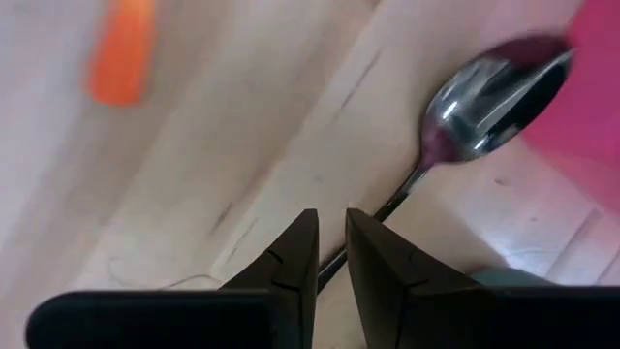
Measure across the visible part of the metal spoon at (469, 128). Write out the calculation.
True size ~ 3.4 cm
Opposite edges: (439, 91), (488, 152)
Apparent size = sqrt((488 - 439)**2 + (152 - 91)**2) = 78 px
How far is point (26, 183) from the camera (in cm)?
11.2
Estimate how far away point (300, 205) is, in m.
0.14
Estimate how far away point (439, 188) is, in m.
0.16
